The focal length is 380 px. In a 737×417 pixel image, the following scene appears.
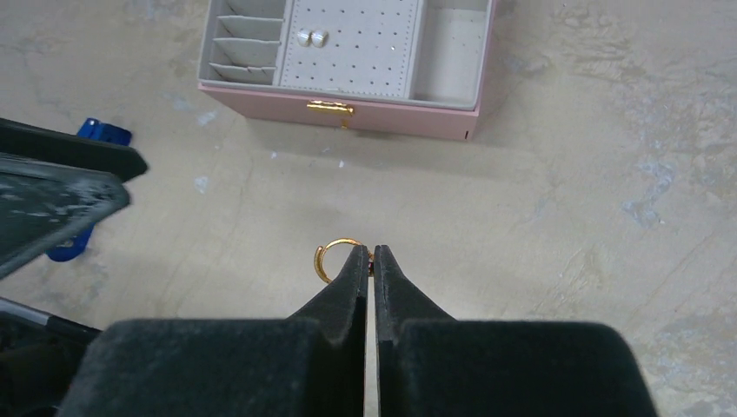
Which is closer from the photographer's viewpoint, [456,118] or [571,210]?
[456,118]

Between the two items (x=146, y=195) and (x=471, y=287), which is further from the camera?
(x=146, y=195)

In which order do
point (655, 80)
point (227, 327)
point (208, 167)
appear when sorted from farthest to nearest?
point (208, 167) → point (655, 80) → point (227, 327)

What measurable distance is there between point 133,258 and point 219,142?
15.7 centimetres

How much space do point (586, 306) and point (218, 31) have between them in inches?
15.41

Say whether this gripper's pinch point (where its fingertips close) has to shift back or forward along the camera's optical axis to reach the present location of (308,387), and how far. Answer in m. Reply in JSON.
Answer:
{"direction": "back", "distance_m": 0.115}

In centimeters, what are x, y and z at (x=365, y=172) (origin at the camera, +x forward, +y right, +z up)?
(36.4, -1.0, 4.1)

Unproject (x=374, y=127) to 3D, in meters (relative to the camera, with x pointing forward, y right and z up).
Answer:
(0.347, -0.001, 0.080)

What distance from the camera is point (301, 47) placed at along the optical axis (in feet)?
0.988

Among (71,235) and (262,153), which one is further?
(262,153)

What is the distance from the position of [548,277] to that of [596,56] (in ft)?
0.664

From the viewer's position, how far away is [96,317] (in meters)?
0.404

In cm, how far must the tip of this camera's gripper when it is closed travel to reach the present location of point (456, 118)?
17.3

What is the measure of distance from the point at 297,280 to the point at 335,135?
0.147 m

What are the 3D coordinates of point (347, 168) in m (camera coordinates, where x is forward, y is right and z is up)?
(0.367, -0.028, 0.044)

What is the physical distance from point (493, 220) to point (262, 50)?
24.8 centimetres

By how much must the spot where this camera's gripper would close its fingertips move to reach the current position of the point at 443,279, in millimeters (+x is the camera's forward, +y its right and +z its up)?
(197, 64, -44)

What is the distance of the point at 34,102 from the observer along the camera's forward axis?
432mm

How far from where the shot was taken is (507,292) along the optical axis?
0.337 meters

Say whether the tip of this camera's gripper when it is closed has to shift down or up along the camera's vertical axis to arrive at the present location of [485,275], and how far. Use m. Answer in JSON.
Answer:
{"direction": "down", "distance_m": 0.040}

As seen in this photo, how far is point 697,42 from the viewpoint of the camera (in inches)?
12.68

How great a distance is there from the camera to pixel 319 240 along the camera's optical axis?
36.8 centimetres

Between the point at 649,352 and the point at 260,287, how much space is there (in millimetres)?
355

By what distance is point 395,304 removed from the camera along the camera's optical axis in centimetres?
8.7

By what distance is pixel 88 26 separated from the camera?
1.393 ft

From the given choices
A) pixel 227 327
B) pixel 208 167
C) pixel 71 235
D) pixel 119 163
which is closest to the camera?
pixel 227 327

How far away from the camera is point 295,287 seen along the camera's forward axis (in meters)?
0.369
